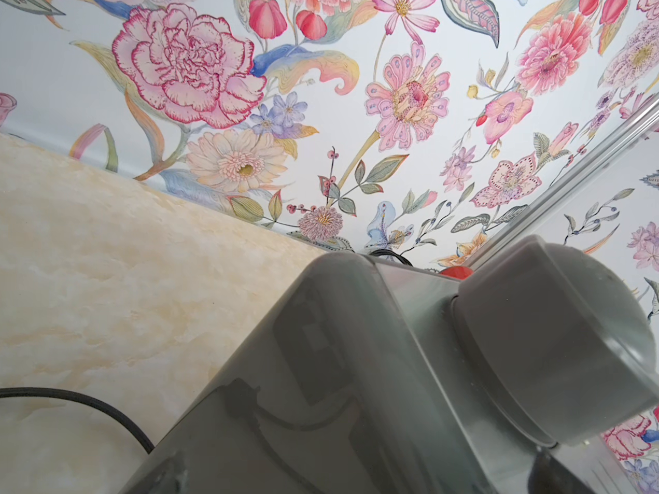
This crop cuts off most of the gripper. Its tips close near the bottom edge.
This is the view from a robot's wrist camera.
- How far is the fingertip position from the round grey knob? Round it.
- Around 8 cm to the round grey knob.
